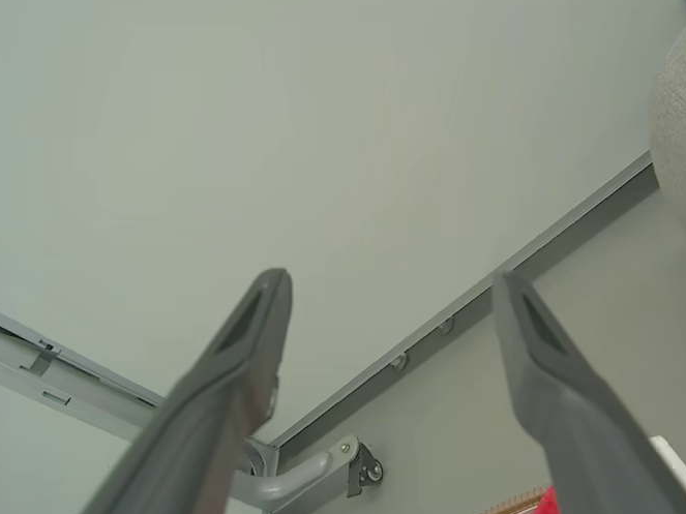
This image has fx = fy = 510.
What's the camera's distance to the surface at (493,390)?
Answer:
Roughly 0.719 m.
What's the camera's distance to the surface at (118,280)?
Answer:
Roughly 0.746 m.
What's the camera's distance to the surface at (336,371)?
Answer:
Roughly 0.861 m.
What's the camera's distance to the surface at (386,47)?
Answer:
Roughly 0.567 m.
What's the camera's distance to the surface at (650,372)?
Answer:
Roughly 0.548 m.
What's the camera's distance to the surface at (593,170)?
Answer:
Roughly 0.649 m.
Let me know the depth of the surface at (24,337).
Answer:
Estimated at 0.787 m.
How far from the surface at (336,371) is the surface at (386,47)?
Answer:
Roughly 0.525 m.
